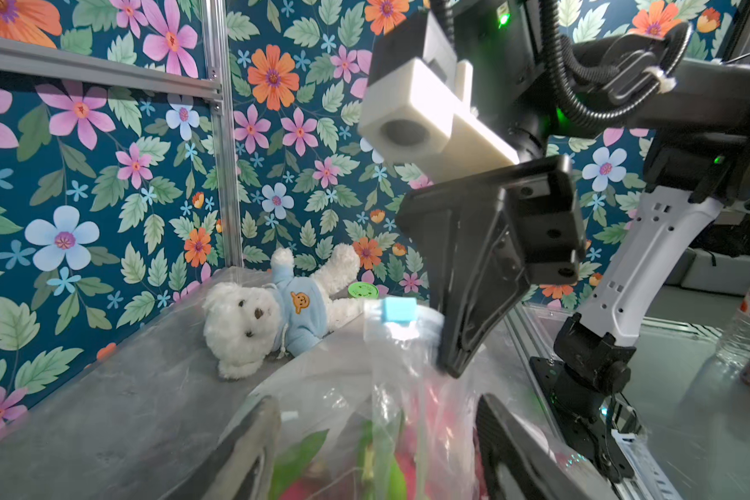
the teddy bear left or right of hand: left
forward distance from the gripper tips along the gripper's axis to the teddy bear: 0.310 meters
